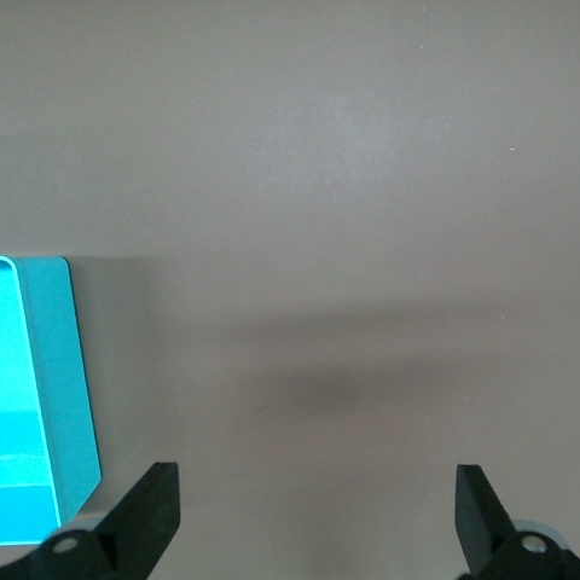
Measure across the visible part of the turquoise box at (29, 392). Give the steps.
True size ≈ 32.5 cm
Edge pixels: (29, 257), (29, 543)
Size in pixels = 543 − 257 = 286 px
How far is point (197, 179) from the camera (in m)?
0.543
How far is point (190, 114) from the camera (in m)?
0.529
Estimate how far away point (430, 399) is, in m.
0.593
